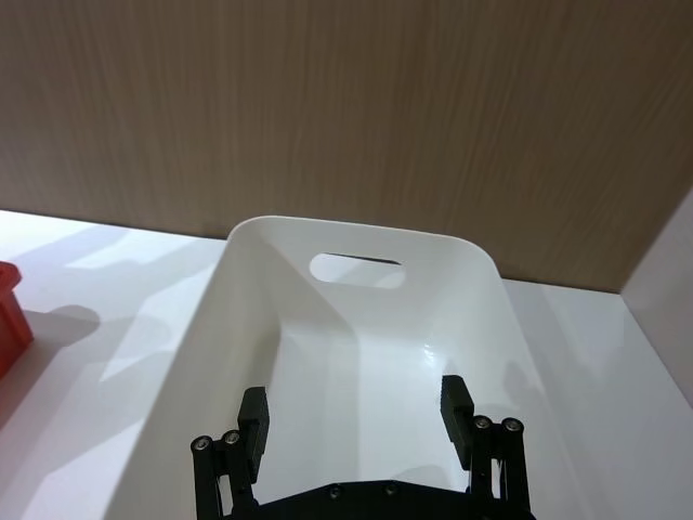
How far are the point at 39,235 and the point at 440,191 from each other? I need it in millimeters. 435mm.
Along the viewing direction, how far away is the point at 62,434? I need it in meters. 0.297m.
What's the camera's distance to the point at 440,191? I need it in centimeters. 42.9cm.
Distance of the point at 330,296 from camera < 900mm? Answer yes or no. Yes.
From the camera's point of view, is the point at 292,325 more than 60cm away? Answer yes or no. No.
